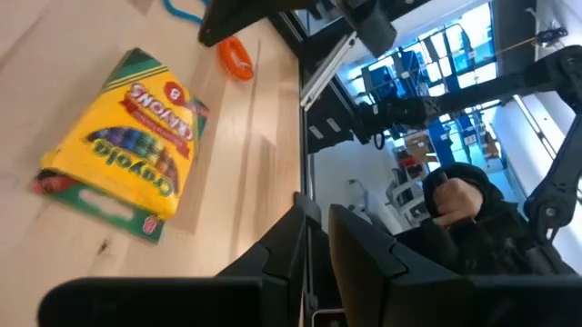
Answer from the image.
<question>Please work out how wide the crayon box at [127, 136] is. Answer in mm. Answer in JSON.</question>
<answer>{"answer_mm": 71}</answer>
